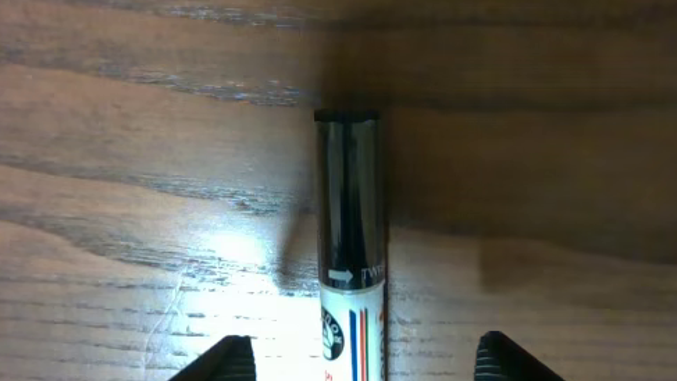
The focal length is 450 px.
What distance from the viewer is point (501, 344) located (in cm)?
8.5

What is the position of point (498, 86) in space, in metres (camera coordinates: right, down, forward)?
(0.036, -0.023, 0.100)

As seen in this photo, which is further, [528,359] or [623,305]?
[623,305]

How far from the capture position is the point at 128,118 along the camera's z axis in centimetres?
10.9

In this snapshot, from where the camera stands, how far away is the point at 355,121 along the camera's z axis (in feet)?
0.307

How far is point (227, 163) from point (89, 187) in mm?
36

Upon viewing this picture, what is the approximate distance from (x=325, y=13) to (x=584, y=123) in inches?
2.50

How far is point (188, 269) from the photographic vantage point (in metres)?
0.117

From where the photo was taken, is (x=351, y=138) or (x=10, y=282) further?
(x=10, y=282)

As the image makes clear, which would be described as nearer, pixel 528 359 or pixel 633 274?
pixel 528 359

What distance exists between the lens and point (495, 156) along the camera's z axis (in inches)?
4.09

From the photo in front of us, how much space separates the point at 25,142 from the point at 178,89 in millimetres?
41

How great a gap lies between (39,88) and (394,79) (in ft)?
0.273

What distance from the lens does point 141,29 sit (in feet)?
0.342

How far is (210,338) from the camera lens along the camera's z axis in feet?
0.399

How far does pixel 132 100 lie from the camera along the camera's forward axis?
10.8cm

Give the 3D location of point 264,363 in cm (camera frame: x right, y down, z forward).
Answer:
(-2.0, 4.7, 12.2)

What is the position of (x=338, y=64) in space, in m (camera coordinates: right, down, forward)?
(0.000, -0.028, 0.102)

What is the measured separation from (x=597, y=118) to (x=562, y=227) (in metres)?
0.027

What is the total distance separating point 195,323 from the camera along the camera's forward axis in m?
0.121

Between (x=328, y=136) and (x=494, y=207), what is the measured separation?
0.044m
